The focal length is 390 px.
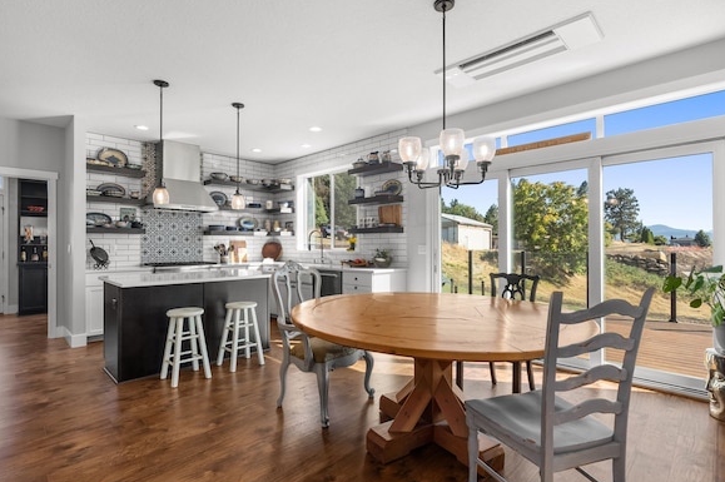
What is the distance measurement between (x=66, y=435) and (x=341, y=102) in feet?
11.5

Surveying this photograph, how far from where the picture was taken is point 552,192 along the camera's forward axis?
384 centimetres

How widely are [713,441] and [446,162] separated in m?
2.28

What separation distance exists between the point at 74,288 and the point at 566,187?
5360 millimetres

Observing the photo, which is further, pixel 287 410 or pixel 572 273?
pixel 572 273

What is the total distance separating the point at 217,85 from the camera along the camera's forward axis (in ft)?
11.9

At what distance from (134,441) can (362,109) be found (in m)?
3.57

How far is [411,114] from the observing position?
4.47 m

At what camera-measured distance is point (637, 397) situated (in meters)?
3.03

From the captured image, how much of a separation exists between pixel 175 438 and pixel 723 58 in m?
4.51

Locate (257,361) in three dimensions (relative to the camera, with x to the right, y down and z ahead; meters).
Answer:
(-1.03, 1.18, 3.84)

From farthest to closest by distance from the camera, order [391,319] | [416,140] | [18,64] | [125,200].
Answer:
[125,200] > [18,64] > [416,140] > [391,319]

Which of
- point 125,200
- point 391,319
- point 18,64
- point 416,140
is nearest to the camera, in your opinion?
point 391,319

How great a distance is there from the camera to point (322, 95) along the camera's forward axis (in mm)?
3916

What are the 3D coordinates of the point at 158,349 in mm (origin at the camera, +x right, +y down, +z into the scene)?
(-1782, 950, 3405)

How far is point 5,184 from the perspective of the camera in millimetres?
6235

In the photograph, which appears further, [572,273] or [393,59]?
[572,273]

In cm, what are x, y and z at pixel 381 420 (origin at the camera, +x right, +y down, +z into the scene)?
(12, 116, 256)

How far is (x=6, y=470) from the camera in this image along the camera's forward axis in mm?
1978

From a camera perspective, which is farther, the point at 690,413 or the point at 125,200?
the point at 125,200

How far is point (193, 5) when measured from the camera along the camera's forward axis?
2414 mm

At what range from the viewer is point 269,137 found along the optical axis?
17.7 ft

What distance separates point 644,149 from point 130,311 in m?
4.44
